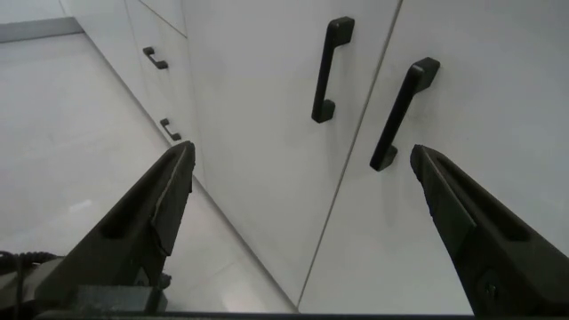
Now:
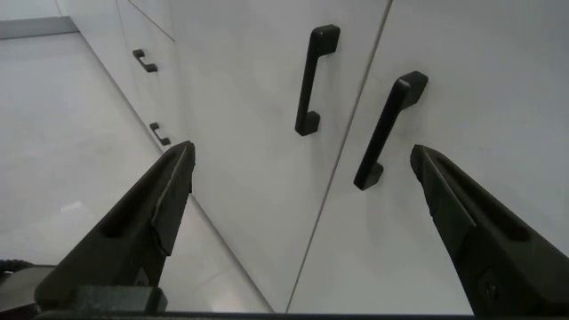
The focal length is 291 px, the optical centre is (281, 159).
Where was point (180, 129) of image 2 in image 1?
[191, 123]
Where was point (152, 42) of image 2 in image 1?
[162, 39]
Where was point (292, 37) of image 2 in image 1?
[308, 30]
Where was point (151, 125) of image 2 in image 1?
[161, 122]
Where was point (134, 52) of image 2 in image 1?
[144, 50]
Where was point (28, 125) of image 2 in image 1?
[40, 125]
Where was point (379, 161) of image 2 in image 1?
[393, 144]
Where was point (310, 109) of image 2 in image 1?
[326, 98]
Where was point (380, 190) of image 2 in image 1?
[394, 171]
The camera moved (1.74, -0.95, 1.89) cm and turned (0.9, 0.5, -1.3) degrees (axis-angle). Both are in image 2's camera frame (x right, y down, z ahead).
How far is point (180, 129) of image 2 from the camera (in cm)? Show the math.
In image 1: (191, 123)
Lens distortion: small
Corrected for the turn = (191, 123) rotated by (-0.9, -0.5, 1.3) degrees = (189, 125)
Parallax in x = 189 − 180 = 9 px, too small to triangulate
Depth by eye ≈ 71.2 cm
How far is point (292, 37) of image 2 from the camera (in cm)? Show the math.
In image 1: (308, 30)
Lens distortion: small
Corrected for the turn = (308, 30) rotated by (-0.9, -0.5, 1.3) degrees = (308, 36)
Parallax in x = 308 − 292 = 16 px
Pixels from centre = 308 − 281 = 27 px
Depth = (focal length × move right − pixels from centre × move ahead) / parallax = (291 × 1.74 − 27 × 1.89) / 16 = (506.34 − 51.03) / 16 = 455.31 / 16 = 28.5 cm
